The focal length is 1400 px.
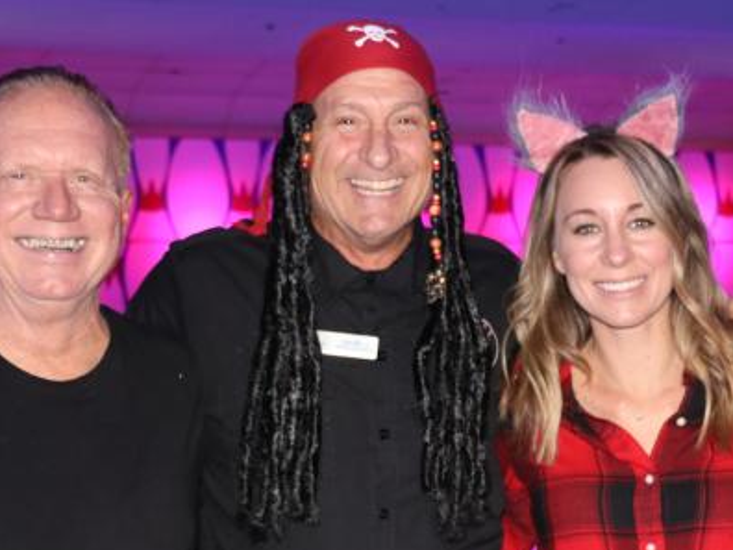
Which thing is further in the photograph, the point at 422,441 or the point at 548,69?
the point at 548,69

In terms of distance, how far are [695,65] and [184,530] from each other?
9.25 meters

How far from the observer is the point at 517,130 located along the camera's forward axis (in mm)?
2521

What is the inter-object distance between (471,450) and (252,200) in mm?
10368

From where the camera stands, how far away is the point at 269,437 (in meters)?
2.11

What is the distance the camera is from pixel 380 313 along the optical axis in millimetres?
2263

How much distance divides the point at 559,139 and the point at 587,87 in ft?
31.0

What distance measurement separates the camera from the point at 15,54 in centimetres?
1020

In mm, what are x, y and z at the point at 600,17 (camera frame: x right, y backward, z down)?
(1361, -8069, -1497)

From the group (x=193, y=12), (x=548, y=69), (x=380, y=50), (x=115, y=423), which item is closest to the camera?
(x=115, y=423)

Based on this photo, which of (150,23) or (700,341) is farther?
(150,23)

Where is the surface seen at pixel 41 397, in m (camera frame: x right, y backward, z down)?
(-0.41, -1.83, 0.16)

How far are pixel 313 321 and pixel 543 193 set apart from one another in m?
0.43

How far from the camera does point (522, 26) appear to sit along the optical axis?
29.0 feet

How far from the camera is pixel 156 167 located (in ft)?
39.5

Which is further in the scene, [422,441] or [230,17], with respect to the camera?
[230,17]

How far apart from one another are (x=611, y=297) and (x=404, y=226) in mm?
369

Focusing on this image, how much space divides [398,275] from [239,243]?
28 centimetres

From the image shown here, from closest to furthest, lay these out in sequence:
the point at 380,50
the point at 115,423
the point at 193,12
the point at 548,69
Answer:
the point at 115,423
the point at 380,50
the point at 193,12
the point at 548,69

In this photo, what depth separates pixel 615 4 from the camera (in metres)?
7.76

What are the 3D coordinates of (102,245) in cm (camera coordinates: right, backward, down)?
(-34, -186, -4)

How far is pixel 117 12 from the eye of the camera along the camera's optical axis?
8356mm

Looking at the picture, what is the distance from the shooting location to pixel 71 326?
6.15 feet
